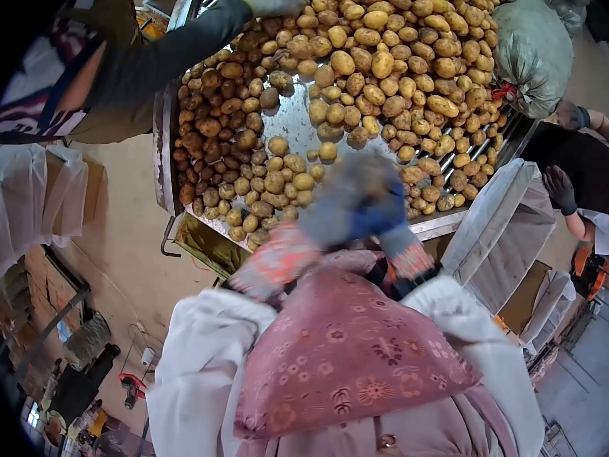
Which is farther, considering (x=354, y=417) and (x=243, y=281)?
(x=243, y=281)

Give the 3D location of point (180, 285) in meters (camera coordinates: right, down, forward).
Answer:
(-0.853, 0.369, 1.391)

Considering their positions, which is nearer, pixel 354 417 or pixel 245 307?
pixel 354 417

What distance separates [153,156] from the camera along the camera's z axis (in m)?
0.435

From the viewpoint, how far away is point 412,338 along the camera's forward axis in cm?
19.4

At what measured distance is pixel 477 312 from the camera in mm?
268

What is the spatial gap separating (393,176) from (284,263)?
0.724 feet

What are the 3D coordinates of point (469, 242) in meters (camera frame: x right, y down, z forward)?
(0.432, 0.030, 0.506)

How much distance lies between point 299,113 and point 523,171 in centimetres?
62.8

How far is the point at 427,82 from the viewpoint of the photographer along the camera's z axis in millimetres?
376

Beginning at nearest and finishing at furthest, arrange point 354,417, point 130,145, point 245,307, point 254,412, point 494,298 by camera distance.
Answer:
1. point 354,417
2. point 254,412
3. point 245,307
4. point 494,298
5. point 130,145

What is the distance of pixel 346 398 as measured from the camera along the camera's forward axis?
0.464 feet

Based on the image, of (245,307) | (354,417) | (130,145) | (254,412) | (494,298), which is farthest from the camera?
(130,145)

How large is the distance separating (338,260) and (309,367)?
297mm

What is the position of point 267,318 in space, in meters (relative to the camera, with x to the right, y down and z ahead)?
(-0.054, 0.125, 0.309)

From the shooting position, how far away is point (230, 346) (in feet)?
0.780

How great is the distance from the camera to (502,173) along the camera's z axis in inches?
18.24

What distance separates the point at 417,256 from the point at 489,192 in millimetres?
352

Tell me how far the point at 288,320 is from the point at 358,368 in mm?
101

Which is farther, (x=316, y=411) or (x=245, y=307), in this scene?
(x=245, y=307)

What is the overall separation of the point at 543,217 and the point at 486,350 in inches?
29.15

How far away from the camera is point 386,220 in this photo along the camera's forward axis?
14.00 inches

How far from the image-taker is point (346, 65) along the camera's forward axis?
1.265ft
